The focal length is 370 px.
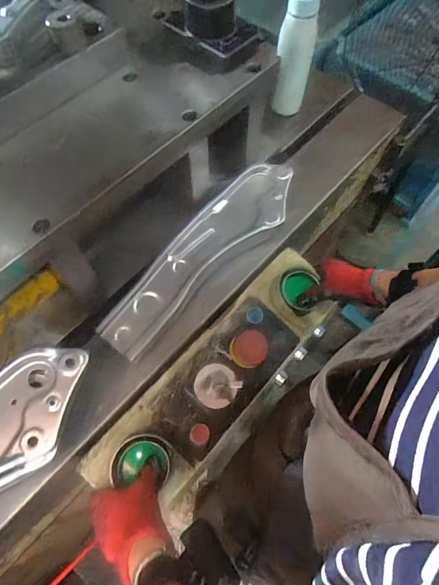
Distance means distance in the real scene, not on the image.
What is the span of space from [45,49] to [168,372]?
0.47m

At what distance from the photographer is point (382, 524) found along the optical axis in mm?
191

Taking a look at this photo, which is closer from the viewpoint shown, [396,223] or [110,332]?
[110,332]

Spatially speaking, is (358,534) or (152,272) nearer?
(358,534)

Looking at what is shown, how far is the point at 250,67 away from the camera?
0.55 metres

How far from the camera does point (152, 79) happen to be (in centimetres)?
54.0

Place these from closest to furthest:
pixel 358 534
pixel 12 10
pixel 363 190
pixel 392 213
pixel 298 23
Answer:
pixel 358 534, pixel 12 10, pixel 298 23, pixel 363 190, pixel 392 213

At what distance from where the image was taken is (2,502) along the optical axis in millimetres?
517

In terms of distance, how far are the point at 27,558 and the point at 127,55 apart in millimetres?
971

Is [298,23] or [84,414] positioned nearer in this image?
[84,414]

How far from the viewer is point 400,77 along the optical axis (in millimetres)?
1505

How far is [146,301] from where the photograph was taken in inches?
23.15

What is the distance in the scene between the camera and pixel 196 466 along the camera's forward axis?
0.56 metres

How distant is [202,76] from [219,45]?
0.168 feet

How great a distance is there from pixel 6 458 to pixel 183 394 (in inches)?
9.77

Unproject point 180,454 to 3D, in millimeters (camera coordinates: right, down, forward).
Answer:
(-59, 244, 562)

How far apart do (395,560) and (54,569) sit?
991 mm

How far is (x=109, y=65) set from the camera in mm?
522

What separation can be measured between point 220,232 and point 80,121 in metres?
0.27

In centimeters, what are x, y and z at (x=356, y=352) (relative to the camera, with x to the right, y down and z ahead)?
(10.5, 4.6, 28.8)

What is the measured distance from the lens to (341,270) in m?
0.62

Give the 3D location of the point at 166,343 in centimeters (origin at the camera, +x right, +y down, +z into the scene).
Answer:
(-8.6, 8.3, 60.7)

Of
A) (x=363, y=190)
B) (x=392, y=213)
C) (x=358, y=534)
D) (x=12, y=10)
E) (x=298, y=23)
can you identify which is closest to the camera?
(x=358, y=534)
